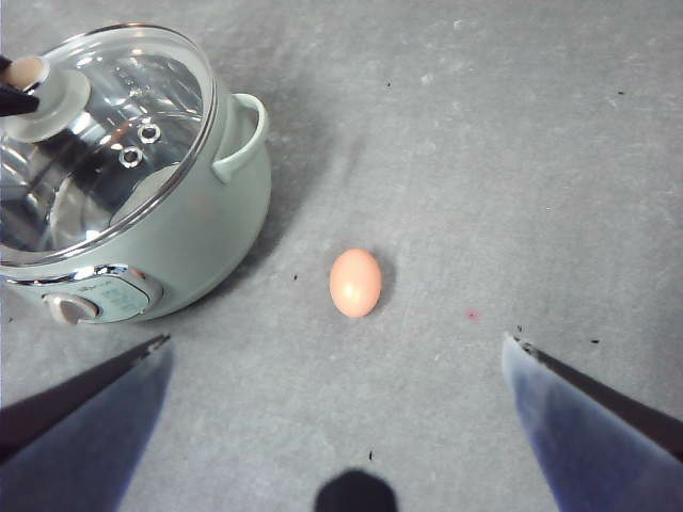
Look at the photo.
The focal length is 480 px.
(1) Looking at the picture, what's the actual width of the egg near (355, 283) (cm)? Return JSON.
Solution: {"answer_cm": 4.3}
